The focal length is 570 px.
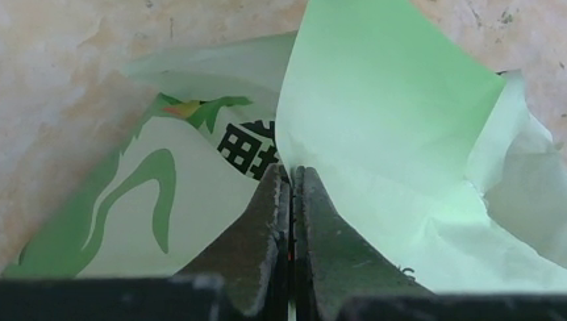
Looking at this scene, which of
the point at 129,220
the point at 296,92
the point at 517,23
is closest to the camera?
the point at 296,92

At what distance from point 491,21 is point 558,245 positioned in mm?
301

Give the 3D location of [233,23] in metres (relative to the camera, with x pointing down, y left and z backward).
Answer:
(-0.101, 0.037, -0.411)

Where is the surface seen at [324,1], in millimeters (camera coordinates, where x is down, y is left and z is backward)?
(-39, -10, -138)

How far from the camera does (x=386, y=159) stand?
18.1 cm

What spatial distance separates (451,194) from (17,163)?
263mm

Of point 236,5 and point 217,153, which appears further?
point 236,5

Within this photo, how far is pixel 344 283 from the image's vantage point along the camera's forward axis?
78 millimetres

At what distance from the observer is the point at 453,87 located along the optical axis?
184 millimetres

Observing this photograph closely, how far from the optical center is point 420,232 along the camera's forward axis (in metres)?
0.218

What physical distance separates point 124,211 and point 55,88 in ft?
0.294

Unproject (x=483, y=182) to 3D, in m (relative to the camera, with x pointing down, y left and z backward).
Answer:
(0.009, -0.081, -0.230)

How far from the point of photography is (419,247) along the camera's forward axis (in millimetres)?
220

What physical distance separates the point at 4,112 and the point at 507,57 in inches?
16.18

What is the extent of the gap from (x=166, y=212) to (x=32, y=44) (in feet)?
0.450

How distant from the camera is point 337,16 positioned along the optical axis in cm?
14.2

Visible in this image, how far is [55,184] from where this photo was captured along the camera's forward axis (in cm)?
35.8

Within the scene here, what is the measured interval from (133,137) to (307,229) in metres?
0.286

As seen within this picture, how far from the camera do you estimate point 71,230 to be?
1.158 ft

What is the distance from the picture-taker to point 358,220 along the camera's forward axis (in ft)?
0.602

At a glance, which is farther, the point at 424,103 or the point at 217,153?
the point at 217,153

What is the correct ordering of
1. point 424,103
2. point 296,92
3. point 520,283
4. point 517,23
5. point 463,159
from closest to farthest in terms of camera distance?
point 296,92
point 424,103
point 463,159
point 520,283
point 517,23

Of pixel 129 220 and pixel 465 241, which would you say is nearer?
pixel 465 241
